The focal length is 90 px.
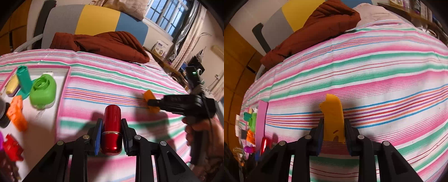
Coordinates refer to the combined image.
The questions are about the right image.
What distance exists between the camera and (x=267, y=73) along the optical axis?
32.5 cm

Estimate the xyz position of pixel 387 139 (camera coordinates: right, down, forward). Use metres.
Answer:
(0.072, 0.057, 0.090)

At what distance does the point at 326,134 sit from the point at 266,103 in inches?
8.84

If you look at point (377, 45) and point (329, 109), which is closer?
point (329, 109)

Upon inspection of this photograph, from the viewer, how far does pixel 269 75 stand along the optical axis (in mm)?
289

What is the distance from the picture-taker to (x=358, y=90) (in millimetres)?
135

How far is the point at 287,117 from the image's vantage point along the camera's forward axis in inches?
6.33

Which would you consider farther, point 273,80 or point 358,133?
point 273,80

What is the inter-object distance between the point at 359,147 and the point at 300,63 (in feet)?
0.787

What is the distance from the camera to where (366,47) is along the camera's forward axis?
0.162 meters

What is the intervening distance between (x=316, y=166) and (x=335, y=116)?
0.300 feet

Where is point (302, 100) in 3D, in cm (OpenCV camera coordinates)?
(-6.4, 0.5, 16.5)

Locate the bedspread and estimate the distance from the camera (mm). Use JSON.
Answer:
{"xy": [377, 67], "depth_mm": 137}

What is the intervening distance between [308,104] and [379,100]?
124 mm

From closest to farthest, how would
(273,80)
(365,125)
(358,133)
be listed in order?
(358,133) → (365,125) → (273,80)

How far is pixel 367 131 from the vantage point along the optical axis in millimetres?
106

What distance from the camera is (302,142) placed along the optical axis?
6.6cm

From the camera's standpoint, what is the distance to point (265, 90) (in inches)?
10.07
